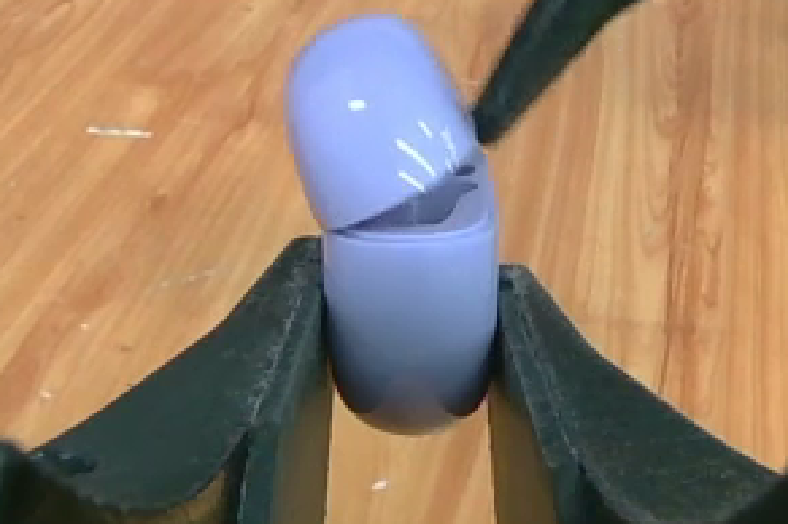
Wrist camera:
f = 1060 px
In real life, the lavender charging case is about 2 inches long.
The distance from the camera to the lavender charging case is 4 inches.
